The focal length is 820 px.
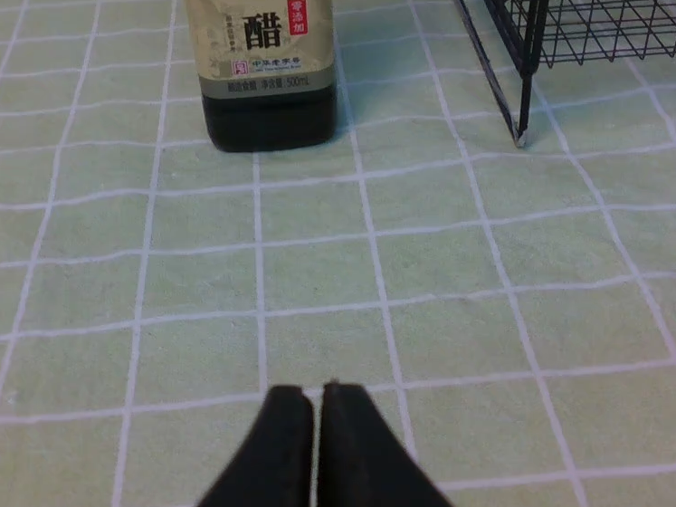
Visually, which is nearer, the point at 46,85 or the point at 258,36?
the point at 258,36

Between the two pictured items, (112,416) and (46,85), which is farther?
(46,85)

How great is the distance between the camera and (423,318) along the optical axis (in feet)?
1.032

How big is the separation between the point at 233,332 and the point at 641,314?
154mm

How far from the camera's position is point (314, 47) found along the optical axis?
35.5 centimetres

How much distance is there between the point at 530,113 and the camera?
412 mm

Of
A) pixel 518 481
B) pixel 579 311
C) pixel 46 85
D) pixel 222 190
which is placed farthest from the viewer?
pixel 46 85

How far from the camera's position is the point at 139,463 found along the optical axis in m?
0.269

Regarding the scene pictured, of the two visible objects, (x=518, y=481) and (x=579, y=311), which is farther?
(x=579, y=311)

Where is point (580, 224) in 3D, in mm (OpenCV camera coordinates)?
(103, -13, 353)

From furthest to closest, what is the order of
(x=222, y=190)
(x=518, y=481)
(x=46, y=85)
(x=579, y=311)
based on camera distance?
(x=46, y=85), (x=222, y=190), (x=579, y=311), (x=518, y=481)

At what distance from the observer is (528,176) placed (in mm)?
376

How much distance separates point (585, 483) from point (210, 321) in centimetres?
14.4

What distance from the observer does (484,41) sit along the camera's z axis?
0.465 metres

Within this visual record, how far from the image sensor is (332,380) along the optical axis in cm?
29.2

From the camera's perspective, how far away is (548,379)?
0.963ft

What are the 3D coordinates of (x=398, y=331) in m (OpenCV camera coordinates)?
(0.023, 0.030, 0.310)

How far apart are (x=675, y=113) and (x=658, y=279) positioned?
4.75 inches

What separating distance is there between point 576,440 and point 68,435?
0.559 ft

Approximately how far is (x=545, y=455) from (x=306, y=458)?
0.196 m

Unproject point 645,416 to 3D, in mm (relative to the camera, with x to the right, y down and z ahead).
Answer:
(103, 55, 282)

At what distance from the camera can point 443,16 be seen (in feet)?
1.605

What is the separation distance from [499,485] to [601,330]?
79 mm
